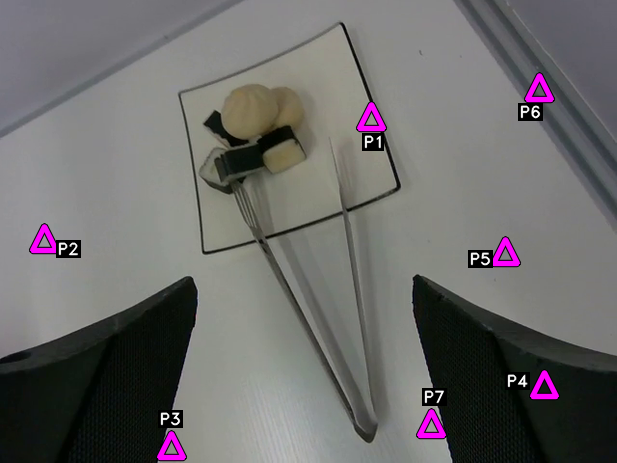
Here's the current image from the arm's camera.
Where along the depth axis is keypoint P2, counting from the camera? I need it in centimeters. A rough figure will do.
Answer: Approximately 49 centimetres
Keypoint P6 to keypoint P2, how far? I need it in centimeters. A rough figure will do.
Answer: Approximately 61 centimetres
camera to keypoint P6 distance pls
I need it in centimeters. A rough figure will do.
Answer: Approximately 37 centimetres
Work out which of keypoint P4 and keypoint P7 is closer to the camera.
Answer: Keypoint P4
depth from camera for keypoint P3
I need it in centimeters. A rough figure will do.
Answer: Approximately 38 centimetres
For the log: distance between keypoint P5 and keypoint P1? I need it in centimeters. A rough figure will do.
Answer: Approximately 19 centimetres
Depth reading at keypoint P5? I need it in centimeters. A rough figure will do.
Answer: Approximately 34 centimetres
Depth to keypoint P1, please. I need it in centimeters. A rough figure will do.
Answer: Approximately 40 centimetres
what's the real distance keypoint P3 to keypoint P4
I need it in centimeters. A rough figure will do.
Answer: Approximately 40 centimetres
